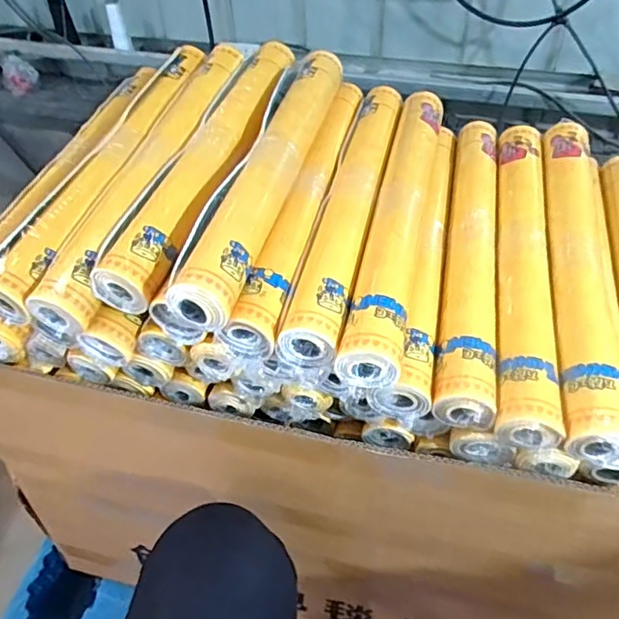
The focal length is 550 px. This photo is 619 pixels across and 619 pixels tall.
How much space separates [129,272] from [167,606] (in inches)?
12.60

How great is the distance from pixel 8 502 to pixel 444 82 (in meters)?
1.447

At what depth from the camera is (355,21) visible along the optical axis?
148.8 centimetres

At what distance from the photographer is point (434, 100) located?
2.633 feet

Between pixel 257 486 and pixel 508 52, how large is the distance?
4.076 ft

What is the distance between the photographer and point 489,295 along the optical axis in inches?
24.40

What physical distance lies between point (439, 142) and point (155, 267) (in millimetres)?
456

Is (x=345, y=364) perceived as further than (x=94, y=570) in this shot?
No

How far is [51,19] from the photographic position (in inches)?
68.26

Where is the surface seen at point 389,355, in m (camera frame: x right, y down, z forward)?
(0.075, 0.043, 0.510)

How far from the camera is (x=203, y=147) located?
677mm

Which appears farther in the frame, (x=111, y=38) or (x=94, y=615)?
(x=111, y=38)

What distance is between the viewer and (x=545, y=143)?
783 millimetres

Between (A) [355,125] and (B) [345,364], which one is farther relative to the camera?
(A) [355,125]

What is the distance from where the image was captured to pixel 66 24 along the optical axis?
66.51 inches

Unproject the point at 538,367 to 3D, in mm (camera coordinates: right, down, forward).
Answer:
(229, 57, 546)

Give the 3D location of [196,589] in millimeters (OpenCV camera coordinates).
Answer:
(-110, 272, 531)

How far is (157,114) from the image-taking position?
0.728 m

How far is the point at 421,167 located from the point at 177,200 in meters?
0.320

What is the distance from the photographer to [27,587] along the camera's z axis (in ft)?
3.375

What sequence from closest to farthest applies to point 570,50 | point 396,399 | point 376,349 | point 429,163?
1. point 376,349
2. point 396,399
3. point 429,163
4. point 570,50

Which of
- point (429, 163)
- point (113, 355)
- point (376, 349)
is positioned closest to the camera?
point (376, 349)

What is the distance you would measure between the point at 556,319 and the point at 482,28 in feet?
3.557
